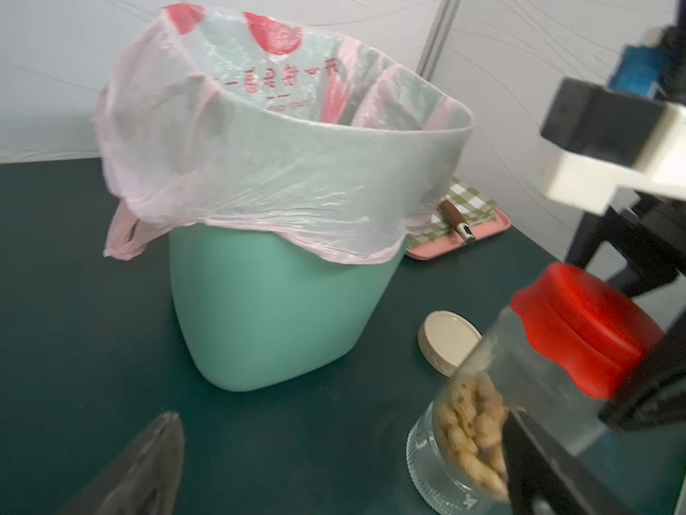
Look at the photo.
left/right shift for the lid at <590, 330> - Right: 4.6 in.
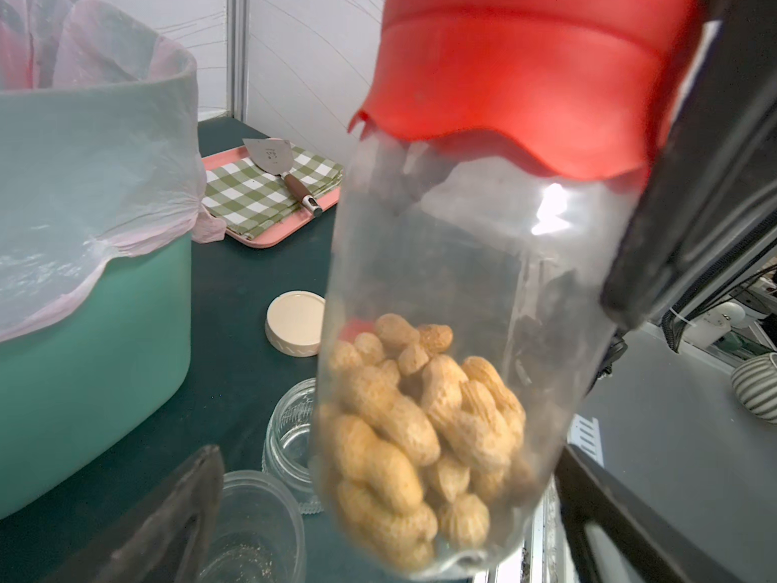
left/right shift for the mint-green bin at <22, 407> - Left: 7.6 in.
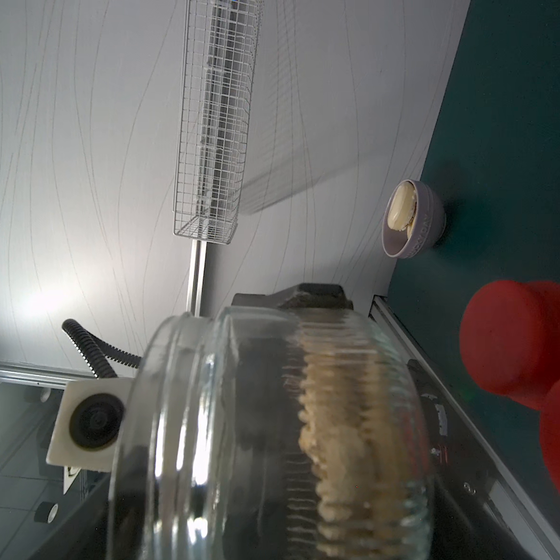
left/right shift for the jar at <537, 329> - Right: 5.4 in.
